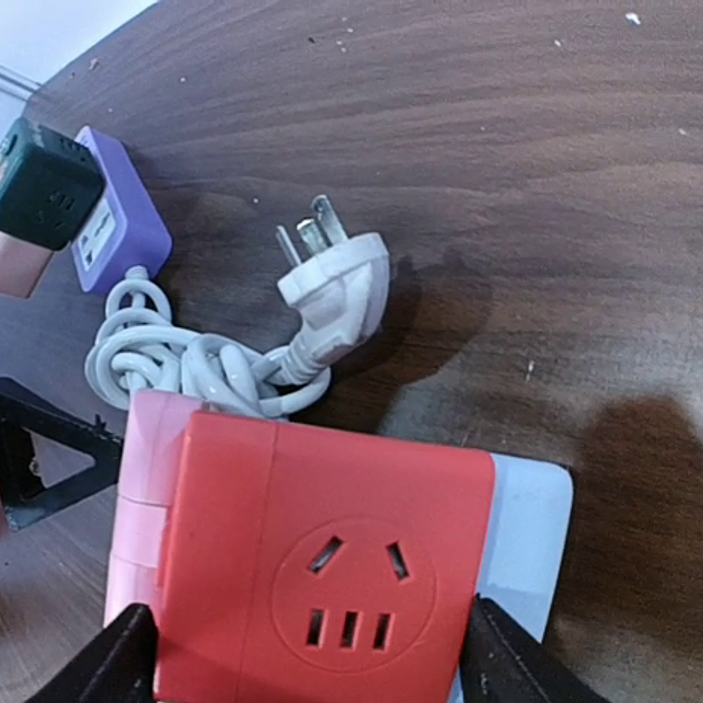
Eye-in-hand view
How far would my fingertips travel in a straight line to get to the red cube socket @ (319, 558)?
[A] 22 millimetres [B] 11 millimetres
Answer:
[A] 22 millimetres
